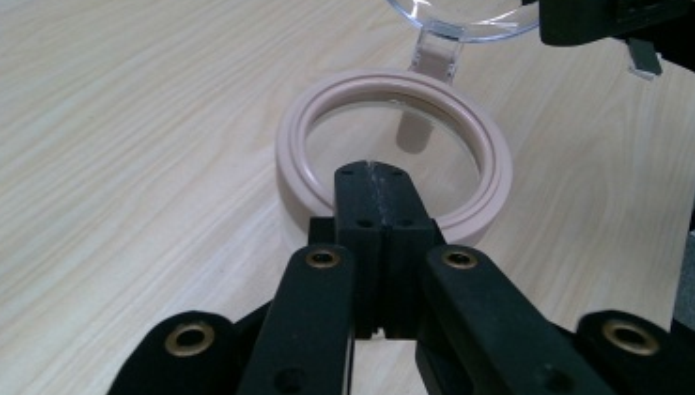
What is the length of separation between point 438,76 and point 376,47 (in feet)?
0.573

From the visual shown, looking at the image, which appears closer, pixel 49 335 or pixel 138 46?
pixel 49 335

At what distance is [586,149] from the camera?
11.13 inches

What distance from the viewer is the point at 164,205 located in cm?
22.2

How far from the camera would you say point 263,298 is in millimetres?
198

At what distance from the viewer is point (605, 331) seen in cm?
6.0

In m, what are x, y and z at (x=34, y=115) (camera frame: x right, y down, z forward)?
(-0.195, -0.051, 0.249)

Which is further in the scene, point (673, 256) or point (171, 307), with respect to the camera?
point (673, 256)

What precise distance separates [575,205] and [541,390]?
0.237 m

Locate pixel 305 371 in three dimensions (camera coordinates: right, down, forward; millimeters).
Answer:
(-5, 22, 52)

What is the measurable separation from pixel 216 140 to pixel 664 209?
0.284 metres

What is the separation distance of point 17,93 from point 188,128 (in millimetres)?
115

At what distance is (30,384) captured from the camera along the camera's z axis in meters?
0.166

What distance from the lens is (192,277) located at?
20.0cm

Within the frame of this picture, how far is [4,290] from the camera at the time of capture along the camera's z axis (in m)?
0.186

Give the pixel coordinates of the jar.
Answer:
[395,149]

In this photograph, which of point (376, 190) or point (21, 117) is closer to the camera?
point (376, 190)

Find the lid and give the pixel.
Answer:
(442, 8)

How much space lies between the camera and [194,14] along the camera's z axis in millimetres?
327
